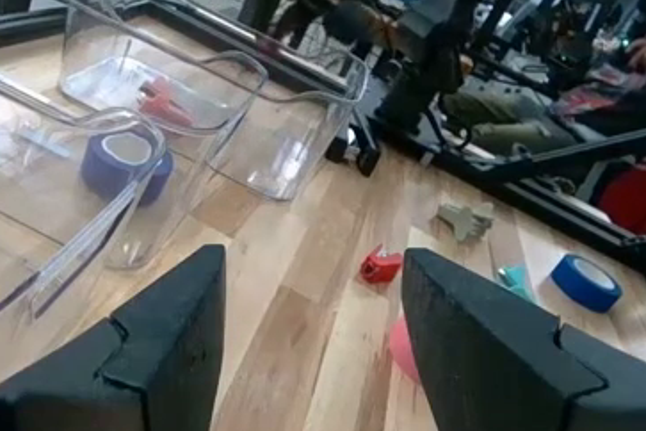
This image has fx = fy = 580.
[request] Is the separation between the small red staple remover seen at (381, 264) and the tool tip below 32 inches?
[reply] yes
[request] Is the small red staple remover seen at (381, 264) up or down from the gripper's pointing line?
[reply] down
